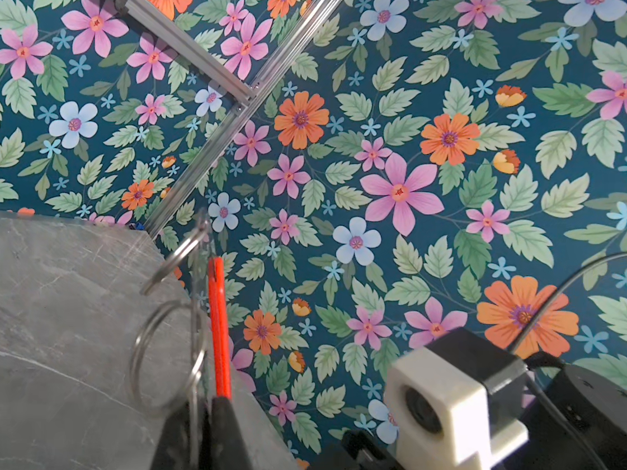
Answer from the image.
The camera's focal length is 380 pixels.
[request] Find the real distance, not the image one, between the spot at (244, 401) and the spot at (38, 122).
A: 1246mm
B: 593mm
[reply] B
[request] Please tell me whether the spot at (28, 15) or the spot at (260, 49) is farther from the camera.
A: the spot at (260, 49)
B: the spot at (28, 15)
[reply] A
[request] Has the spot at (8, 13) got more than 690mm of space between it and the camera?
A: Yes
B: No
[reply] B
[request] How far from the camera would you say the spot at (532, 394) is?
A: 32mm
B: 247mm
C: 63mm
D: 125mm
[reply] B
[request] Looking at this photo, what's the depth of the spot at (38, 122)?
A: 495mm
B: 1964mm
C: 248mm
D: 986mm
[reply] A
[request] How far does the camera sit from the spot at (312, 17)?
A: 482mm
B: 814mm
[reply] B
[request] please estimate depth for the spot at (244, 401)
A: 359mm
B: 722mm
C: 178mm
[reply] B
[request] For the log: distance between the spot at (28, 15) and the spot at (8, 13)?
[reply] 25mm
